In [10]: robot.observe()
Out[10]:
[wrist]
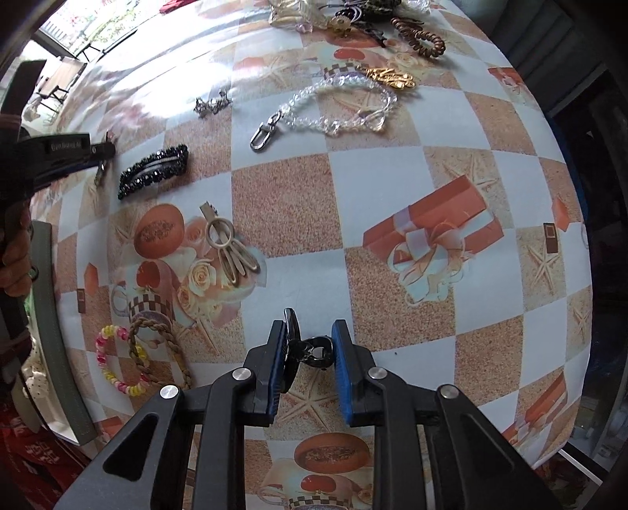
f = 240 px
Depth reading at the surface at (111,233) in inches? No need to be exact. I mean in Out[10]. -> 6
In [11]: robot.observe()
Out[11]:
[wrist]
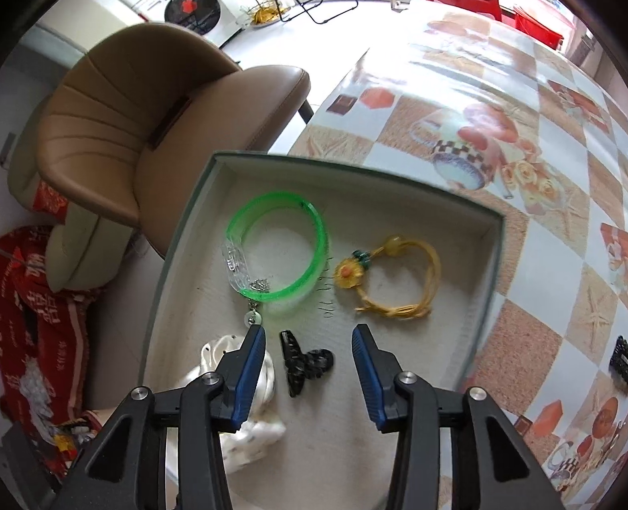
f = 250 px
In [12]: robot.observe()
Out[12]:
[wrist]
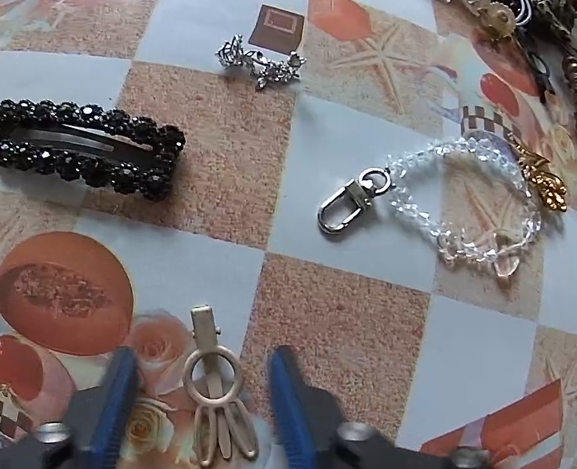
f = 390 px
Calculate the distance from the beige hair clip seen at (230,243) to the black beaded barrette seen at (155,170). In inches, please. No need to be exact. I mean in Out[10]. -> 4
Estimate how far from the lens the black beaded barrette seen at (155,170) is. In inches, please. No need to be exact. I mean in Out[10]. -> 6
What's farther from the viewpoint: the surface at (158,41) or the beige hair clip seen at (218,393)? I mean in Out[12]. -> surface at (158,41)
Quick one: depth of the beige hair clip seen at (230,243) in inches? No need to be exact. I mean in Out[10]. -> 6
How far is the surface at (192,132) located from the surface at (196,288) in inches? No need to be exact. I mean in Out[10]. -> 5
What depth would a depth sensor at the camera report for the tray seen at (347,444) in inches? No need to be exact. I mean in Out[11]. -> 5
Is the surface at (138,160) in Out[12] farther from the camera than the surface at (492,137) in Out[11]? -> nope
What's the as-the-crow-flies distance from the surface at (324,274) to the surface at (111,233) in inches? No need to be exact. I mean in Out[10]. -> 7
